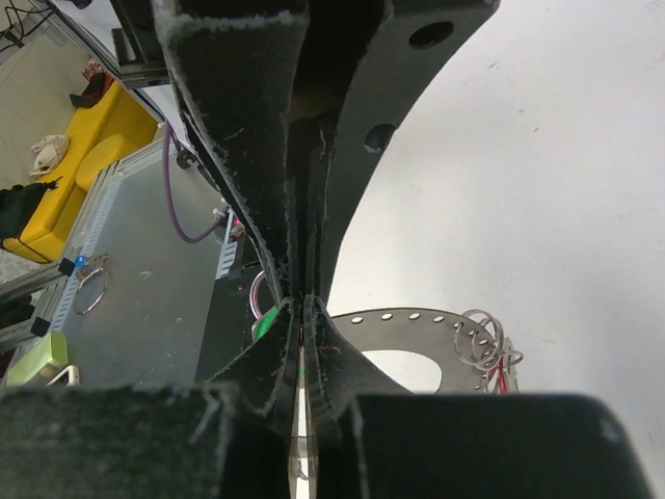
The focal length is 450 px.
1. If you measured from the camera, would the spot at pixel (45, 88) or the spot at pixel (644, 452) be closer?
The spot at pixel (644, 452)
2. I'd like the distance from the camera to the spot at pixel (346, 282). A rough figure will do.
0.48 m
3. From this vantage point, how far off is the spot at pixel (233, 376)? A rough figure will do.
0.08 m
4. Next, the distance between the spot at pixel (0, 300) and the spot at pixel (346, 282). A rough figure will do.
0.80 m
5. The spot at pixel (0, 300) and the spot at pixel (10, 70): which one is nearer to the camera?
The spot at pixel (0, 300)
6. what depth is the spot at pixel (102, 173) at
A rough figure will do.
1.01 m
